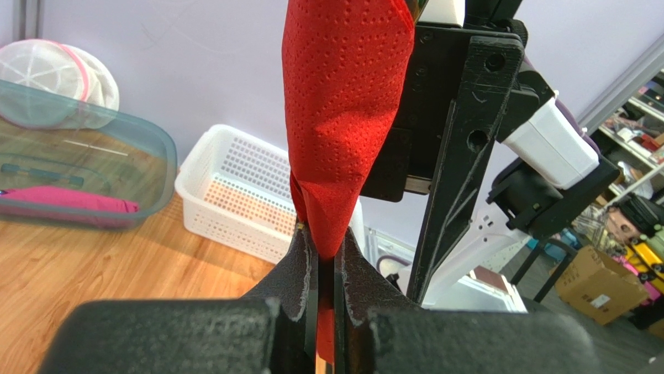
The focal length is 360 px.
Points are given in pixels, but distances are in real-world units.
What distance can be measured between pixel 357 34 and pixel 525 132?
32.4 centimetres

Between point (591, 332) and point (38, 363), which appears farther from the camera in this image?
point (591, 332)

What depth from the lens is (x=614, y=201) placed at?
3708 millimetres

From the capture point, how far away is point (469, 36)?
15.9 centimetres

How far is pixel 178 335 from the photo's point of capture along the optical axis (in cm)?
3.1

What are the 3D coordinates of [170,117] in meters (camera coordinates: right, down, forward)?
(-0.339, -0.146, 0.746)

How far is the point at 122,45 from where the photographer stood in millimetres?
668

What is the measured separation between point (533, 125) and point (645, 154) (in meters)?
4.753

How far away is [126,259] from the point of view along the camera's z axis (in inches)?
21.16

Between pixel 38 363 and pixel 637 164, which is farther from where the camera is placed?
pixel 637 164

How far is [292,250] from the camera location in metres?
0.108

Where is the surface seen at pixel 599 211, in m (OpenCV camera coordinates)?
(2.826, 0.254, 3.773)

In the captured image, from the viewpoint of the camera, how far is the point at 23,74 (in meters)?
0.607

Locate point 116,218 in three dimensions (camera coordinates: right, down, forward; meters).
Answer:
(-0.314, 0.045, 0.515)

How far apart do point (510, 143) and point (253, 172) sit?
566 millimetres

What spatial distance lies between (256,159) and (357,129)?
0.714 metres

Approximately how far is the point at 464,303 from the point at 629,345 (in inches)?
124.39

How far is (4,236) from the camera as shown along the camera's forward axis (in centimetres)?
47.2

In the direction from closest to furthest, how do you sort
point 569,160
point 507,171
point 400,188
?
point 400,188 → point 569,160 → point 507,171

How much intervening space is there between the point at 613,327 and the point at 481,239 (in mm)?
3588

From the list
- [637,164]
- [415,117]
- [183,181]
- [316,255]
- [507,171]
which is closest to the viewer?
[316,255]

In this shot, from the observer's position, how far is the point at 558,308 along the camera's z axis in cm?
290.7

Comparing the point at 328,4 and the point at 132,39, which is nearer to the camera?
the point at 328,4
